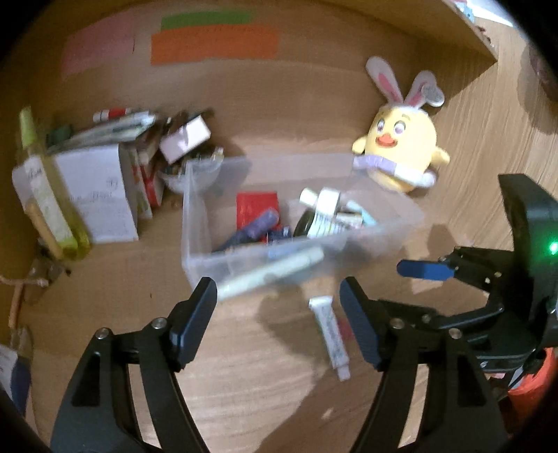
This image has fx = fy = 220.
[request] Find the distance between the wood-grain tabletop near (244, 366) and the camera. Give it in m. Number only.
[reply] 0.153
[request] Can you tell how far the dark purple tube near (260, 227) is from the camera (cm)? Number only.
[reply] 23.3
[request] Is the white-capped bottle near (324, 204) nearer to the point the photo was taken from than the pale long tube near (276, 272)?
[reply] no
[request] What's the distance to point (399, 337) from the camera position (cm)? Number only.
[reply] 6.2
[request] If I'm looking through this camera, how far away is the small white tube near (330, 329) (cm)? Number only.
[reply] 17.4
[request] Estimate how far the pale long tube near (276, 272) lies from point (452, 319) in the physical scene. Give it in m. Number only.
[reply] 0.149
